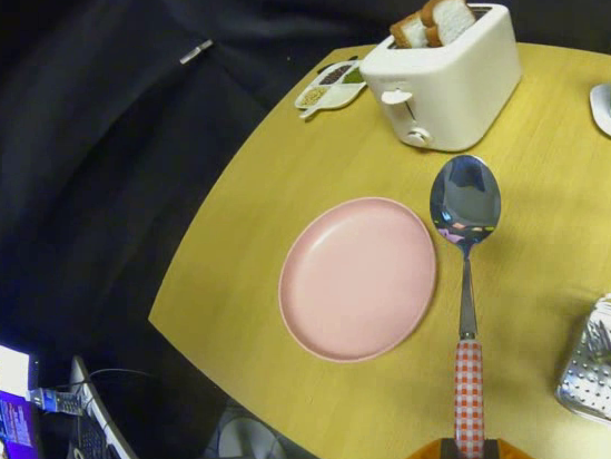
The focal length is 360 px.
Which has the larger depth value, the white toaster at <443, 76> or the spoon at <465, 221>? The white toaster.
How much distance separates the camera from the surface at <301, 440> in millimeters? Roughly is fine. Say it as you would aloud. Three hundred eighty-three millimetres.
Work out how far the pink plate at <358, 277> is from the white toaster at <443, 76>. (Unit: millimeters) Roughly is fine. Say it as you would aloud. Two hundred seventy-seven millimetres.
